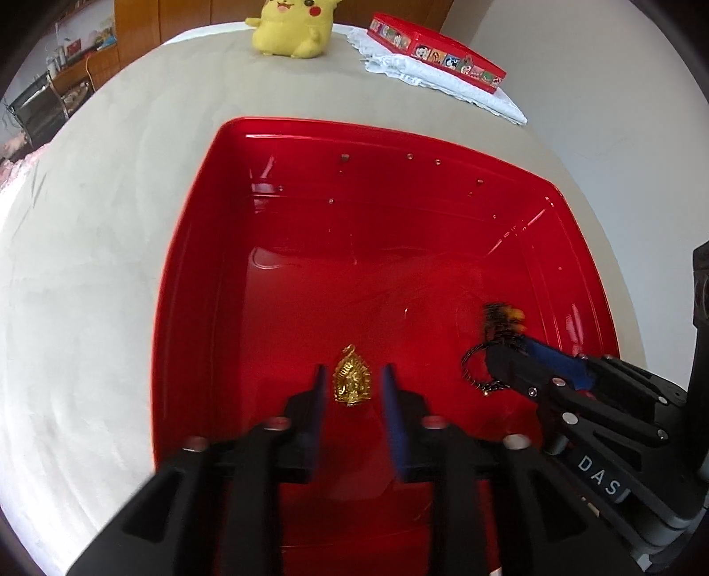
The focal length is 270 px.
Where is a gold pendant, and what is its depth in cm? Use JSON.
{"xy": [352, 381], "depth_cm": 14.1}
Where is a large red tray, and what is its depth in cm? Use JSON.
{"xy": [191, 266], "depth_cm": 9.8}
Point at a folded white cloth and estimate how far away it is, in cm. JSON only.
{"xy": [447, 83], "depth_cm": 33.4}
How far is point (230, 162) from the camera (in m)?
0.12
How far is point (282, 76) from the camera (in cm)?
25.9
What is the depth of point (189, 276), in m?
0.10
